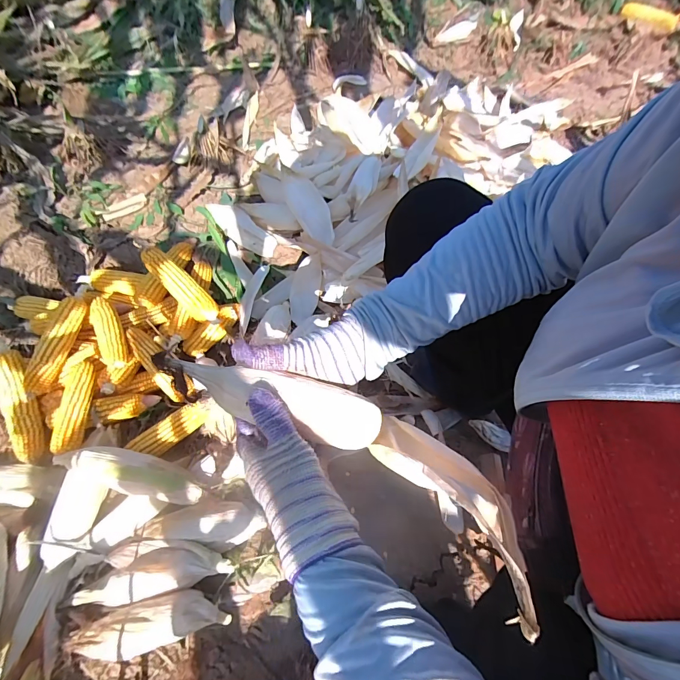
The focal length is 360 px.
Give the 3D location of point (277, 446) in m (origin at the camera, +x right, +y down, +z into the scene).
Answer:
(-0.047, 0.081, 0.271)

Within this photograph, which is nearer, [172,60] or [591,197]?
[591,197]

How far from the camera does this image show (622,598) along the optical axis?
0.181 meters

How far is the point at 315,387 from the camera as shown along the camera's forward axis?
1.040ft

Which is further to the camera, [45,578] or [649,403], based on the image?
[45,578]

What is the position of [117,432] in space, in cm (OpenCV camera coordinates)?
(-41.1, 17.0, 65.8)

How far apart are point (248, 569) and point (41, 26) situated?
5.469 ft

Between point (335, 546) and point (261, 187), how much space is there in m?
0.718

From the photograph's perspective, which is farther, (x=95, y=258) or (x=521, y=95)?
(x=521, y=95)

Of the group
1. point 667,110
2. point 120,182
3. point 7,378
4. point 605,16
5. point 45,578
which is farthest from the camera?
point 605,16

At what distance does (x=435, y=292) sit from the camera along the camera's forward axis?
326 millimetres

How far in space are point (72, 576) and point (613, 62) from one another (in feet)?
6.288

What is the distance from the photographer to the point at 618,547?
18.7cm

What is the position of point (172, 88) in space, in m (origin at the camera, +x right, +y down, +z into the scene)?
(-0.557, -0.833, 1.180)

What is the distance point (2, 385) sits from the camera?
648 mm

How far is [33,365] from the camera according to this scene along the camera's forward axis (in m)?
0.648

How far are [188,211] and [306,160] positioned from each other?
0.310m

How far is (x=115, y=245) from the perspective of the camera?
2.654 ft

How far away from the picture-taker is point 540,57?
1.162 m

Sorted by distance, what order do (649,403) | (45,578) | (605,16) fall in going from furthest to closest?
1. (605,16)
2. (45,578)
3. (649,403)

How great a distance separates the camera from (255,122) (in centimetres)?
106.1

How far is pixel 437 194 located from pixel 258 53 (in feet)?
3.922

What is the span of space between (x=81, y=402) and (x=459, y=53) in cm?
148.5
